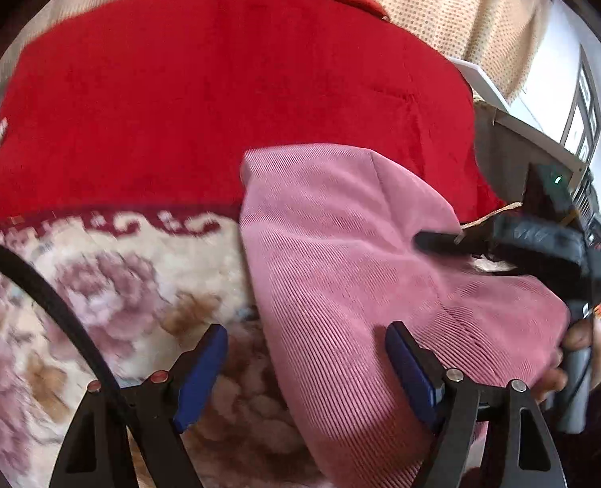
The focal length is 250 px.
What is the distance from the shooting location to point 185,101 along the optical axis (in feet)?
1.068

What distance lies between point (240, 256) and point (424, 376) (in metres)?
0.201

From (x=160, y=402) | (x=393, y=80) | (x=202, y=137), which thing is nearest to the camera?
(x=160, y=402)

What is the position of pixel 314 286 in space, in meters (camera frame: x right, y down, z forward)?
(0.008, 0.025, 0.143)

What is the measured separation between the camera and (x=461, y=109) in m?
0.517

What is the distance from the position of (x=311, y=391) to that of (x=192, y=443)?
9.2 centimetres

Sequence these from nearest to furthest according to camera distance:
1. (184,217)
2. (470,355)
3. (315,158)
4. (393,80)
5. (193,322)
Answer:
(470,355), (193,322), (315,158), (184,217), (393,80)

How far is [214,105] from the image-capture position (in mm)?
343

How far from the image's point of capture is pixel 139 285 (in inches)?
7.26

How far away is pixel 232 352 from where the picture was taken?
0.160m

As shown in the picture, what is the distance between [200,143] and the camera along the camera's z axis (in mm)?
342

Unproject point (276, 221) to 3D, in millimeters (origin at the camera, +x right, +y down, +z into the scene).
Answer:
(-20, -18, 199)

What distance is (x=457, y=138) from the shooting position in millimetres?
514

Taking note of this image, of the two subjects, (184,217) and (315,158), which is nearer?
(315,158)

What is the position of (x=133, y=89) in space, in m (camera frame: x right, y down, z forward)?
(-0.289, -0.276, 0.289)

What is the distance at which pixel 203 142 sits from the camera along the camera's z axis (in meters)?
0.344

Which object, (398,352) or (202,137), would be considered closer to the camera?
(398,352)

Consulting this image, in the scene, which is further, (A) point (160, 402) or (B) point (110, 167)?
(B) point (110, 167)

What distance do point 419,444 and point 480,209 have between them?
686 mm

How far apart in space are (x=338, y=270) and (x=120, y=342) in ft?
0.566

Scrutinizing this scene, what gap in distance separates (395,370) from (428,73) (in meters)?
0.689

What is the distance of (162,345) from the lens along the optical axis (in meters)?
0.151

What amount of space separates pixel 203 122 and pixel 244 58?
0.152 m
